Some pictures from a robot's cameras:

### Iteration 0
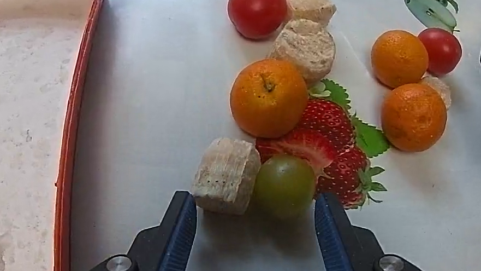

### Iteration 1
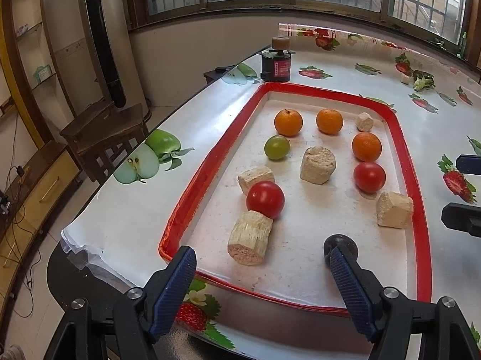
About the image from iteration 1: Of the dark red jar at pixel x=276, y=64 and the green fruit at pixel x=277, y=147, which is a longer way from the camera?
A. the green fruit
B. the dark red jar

B. the dark red jar

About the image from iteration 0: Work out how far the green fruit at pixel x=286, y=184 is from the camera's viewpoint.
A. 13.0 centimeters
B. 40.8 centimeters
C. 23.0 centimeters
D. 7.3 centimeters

A. 13.0 centimeters

